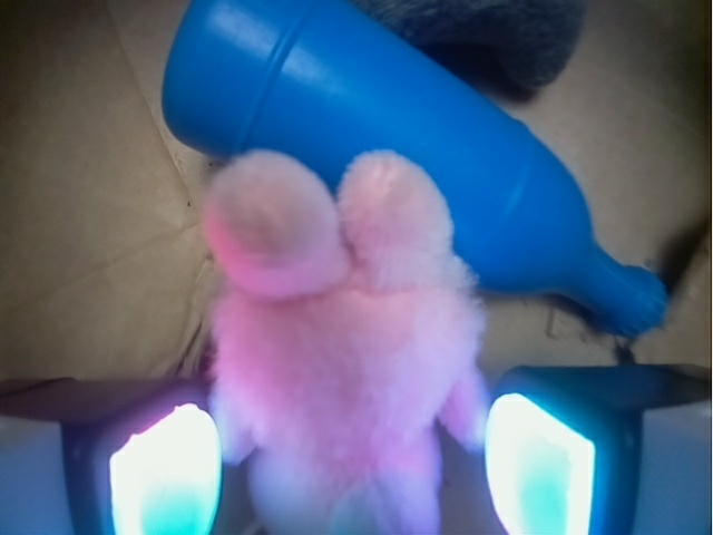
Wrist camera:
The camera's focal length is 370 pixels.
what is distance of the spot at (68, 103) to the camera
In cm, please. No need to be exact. 13
